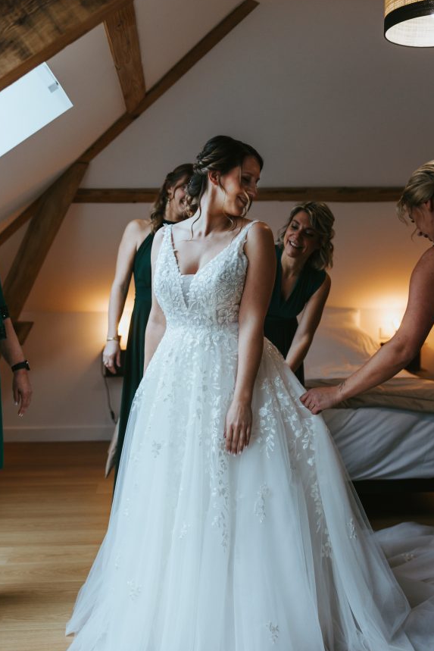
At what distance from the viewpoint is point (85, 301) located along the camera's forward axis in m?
5.91

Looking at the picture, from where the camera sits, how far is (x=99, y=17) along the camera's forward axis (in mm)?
2061

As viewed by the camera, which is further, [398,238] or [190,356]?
[398,238]

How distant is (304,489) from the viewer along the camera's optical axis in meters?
2.25

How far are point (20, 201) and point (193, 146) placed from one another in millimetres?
1193

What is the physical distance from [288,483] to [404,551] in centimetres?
125

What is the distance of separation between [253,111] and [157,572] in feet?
11.2

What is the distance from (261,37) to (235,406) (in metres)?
2.95

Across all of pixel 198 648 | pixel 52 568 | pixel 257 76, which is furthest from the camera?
pixel 257 76

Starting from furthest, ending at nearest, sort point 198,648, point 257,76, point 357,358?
point 357,358 → point 257,76 → point 198,648

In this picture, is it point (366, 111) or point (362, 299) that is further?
point (362, 299)

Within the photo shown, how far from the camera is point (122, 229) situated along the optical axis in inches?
216

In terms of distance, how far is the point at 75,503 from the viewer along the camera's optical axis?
4117 mm

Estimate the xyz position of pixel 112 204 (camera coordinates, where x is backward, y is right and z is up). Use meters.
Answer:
(-5.31, -0.73, 0.85)

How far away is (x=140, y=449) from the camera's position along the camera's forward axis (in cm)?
230

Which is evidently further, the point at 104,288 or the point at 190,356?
the point at 104,288

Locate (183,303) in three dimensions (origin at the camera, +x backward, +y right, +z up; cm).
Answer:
(-225, -10, 7)

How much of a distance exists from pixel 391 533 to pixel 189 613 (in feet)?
5.07

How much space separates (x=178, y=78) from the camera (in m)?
4.55

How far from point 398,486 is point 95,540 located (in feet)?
5.02

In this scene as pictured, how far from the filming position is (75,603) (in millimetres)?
2683

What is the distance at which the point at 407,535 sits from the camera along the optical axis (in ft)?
10.9

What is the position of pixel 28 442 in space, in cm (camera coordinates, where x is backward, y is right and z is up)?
(-585, -147, -91)
